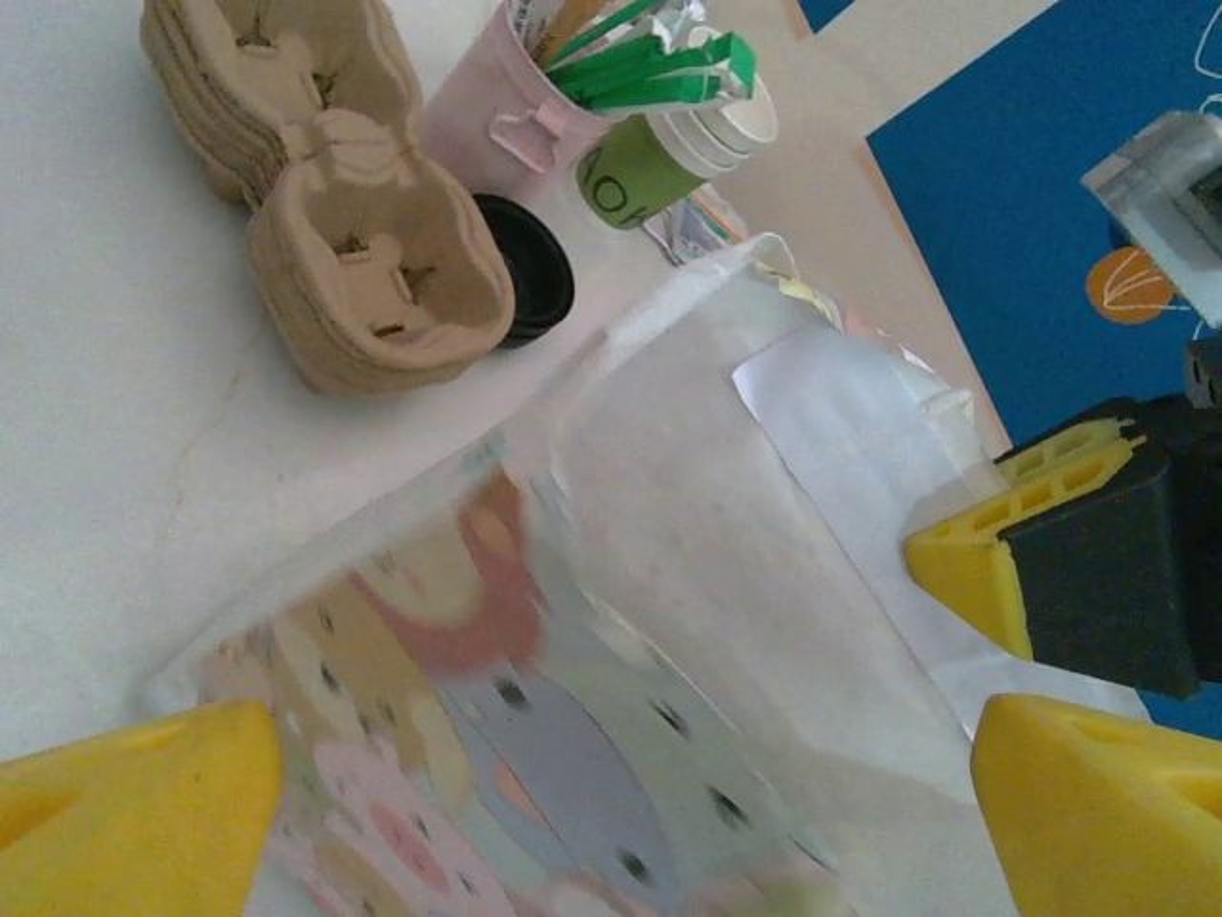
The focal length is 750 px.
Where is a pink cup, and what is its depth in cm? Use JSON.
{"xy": [503, 128], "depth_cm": 42.5}
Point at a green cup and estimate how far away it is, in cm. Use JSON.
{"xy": [646, 167], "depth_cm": 52.0}
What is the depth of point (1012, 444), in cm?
68.0
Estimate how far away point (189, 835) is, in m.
0.076
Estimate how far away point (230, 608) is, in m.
0.313
